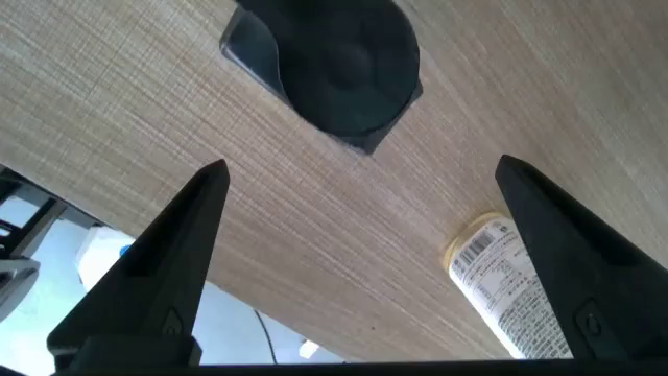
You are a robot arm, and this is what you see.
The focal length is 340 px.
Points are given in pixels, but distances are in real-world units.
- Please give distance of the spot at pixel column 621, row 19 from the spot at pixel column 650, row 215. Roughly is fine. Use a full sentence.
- The 3D distance between the spot at pixel column 621, row 19 and the spot at pixel column 650, row 215 comes to 17cm.
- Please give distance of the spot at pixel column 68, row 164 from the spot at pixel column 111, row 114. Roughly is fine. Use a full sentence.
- The 3D distance between the spot at pixel column 68, row 164 and the spot at pixel column 111, row 114 comes to 4cm.
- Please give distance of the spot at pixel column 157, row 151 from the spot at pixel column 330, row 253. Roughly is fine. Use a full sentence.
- The 3D distance between the spot at pixel column 157, row 151 and the spot at pixel column 330, row 253 comes to 13cm.
